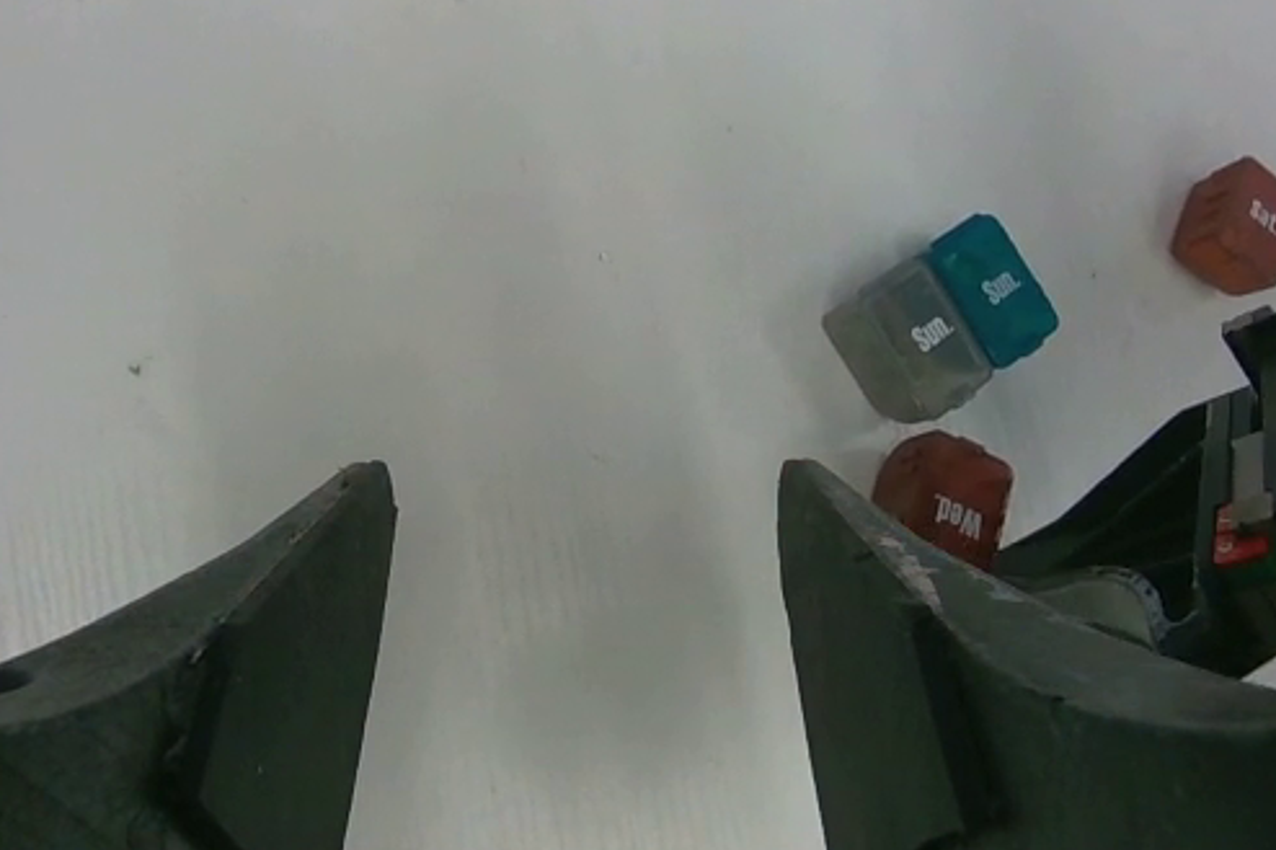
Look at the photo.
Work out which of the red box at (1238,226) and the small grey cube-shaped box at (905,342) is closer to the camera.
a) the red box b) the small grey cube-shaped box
b)
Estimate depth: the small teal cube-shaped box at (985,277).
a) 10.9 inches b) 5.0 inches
a)
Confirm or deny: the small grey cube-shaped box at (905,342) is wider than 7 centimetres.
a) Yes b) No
b)
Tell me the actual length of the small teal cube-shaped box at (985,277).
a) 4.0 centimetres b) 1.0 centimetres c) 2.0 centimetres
a)
